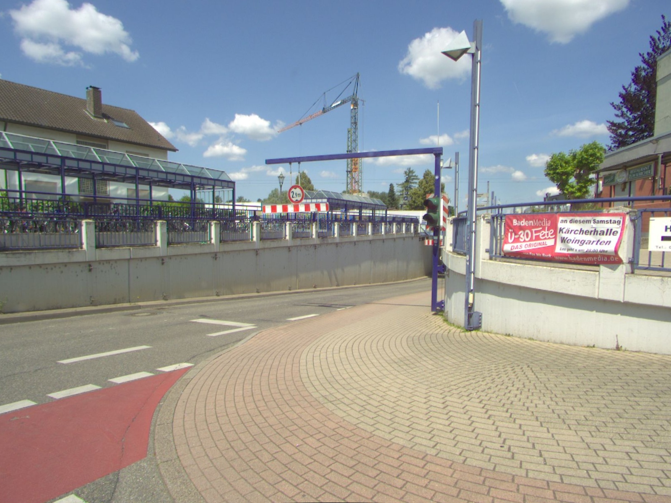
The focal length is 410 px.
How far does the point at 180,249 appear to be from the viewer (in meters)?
15.0

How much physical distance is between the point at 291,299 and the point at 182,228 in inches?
229

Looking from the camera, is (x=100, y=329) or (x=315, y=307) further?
(x=315, y=307)

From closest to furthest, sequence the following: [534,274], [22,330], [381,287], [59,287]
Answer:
1. [534,274]
2. [22,330]
3. [59,287]
4. [381,287]

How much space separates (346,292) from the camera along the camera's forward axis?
22804mm

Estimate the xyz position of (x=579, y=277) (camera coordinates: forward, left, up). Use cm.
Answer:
(581, -343, -35)

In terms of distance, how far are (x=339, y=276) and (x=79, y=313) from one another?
16446 millimetres

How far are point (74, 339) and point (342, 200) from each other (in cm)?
2470

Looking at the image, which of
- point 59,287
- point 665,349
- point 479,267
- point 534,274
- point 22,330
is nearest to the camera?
point 665,349

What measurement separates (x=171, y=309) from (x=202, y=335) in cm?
496

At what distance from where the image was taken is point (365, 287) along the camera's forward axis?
28.4 m

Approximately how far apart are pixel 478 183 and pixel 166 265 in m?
11.2

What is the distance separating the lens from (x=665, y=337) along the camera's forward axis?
16.7 feet

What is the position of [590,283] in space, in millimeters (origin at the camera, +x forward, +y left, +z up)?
(5668, -3489, -422)

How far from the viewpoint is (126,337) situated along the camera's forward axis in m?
8.38

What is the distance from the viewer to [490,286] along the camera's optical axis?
758 cm

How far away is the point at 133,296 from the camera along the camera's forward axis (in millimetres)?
13421

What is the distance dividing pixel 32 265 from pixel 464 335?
10951 mm

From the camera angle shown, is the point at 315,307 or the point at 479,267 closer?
the point at 479,267

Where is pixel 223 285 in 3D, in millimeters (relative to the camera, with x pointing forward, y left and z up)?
(17022, 4650, -1359)

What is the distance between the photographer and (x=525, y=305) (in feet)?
22.2

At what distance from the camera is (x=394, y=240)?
34526 mm

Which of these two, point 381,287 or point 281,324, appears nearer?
point 281,324
